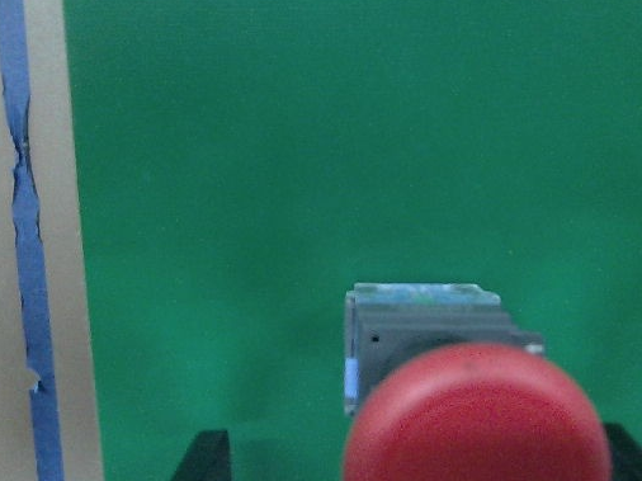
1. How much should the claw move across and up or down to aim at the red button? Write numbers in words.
One centimetre right, three centimetres up.
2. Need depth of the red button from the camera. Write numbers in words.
Ten centimetres.
